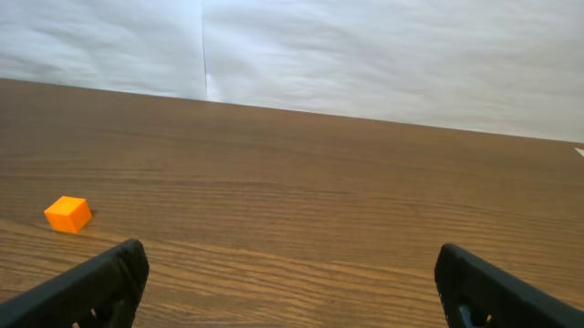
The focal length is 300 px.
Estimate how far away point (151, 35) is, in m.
0.582
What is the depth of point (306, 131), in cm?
55.7
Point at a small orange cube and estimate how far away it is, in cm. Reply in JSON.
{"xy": [67, 214], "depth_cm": 30.2}
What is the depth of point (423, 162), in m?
0.497
